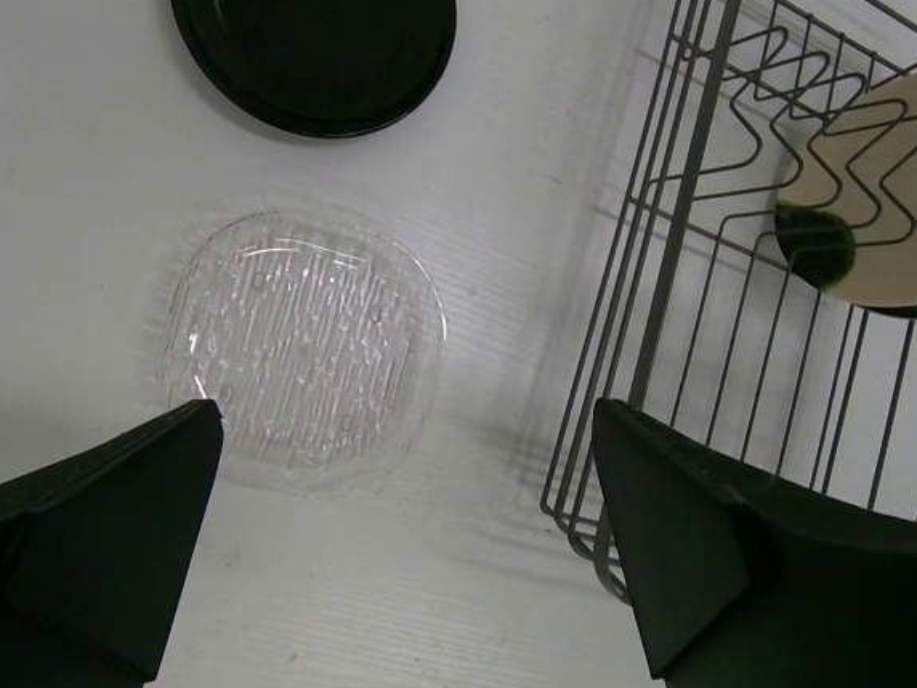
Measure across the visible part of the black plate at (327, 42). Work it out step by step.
Real size ~ 13.9 cm
Opposite edges: (186, 44), (451, 44)
Size in the image = 451 - 186 = 265 px
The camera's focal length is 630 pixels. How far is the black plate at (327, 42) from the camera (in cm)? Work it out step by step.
Depth = focal length * real size / size in the image = 630 * 13.9 / 265 = 33.0 cm
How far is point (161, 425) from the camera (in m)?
0.124
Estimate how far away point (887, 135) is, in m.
0.387
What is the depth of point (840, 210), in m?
0.398
